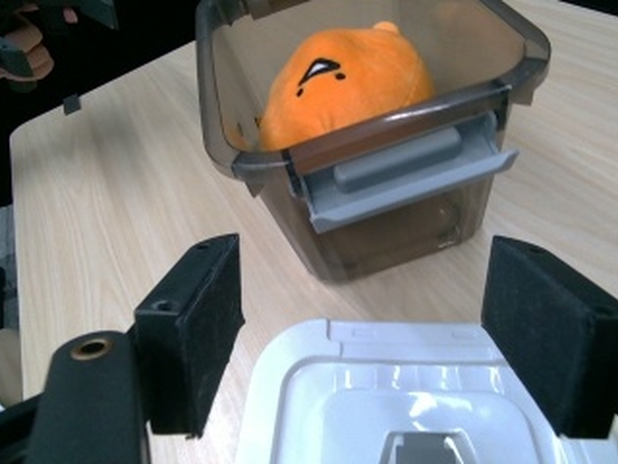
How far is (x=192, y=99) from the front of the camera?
0.50 metres

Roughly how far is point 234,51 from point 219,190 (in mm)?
117

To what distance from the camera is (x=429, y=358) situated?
21.0 centimetres

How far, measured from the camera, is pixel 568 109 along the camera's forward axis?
0.34 metres

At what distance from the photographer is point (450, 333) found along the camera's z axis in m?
0.22

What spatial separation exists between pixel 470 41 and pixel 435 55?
6.1 cm

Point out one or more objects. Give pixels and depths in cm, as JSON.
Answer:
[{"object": "white lid", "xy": [406, 406], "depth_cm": 19.5}]

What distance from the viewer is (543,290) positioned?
7.7 cm

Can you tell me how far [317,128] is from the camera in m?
0.24

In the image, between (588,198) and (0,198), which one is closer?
(588,198)

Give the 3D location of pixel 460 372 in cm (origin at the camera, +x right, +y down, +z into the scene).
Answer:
(7.7, 7.1, 20.8)

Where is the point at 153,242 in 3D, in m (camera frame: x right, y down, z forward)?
(-0.130, 0.009, 0.355)

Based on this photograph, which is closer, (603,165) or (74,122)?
(603,165)

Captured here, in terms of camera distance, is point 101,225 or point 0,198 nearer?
point 101,225

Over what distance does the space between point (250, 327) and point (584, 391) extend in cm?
23.1

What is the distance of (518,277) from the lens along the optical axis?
0.282ft

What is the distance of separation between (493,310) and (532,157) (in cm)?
26.0

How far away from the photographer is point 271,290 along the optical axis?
29.4 centimetres
